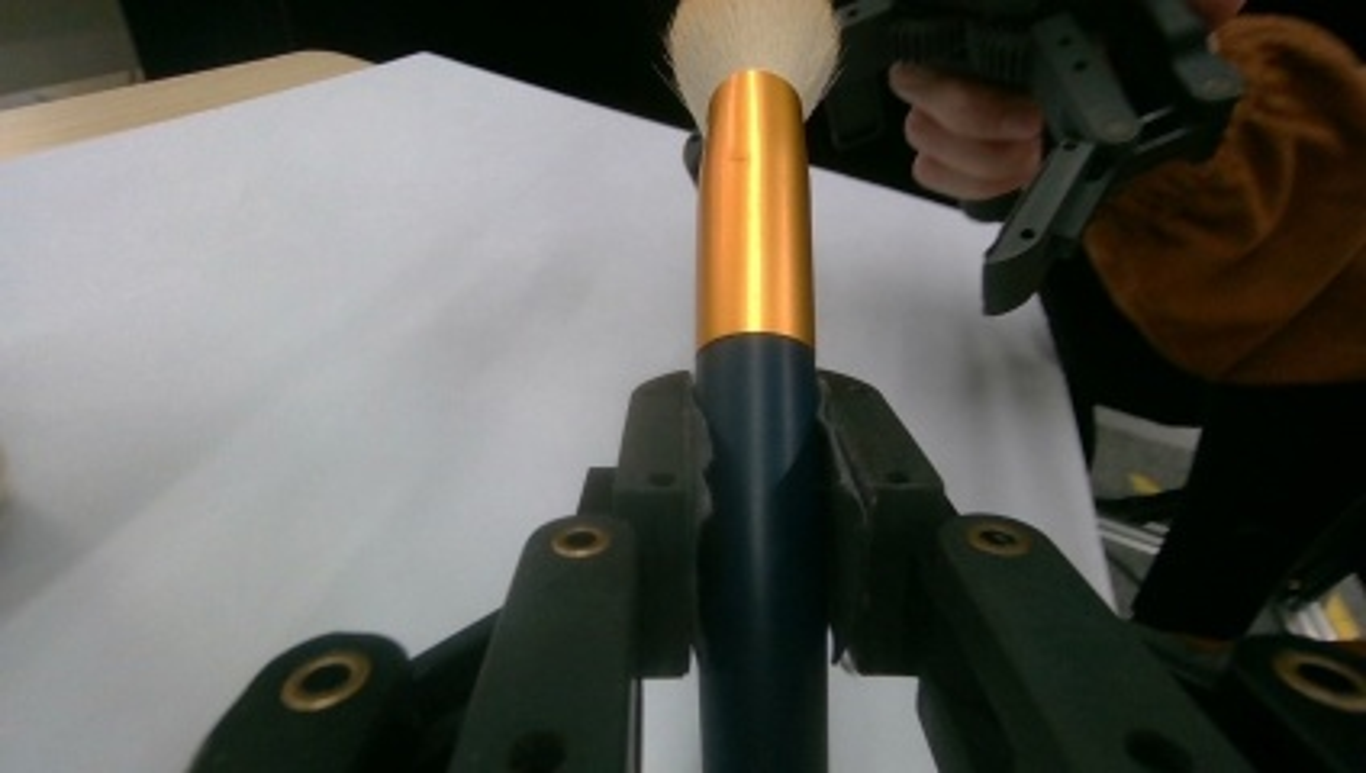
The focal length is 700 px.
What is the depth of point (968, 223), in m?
0.50
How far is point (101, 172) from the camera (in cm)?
32.4
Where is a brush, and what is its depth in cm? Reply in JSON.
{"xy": [752, 46], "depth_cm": 9.9}
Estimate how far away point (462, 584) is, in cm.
19.5
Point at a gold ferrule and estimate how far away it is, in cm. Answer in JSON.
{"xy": [755, 297], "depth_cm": 8.3}
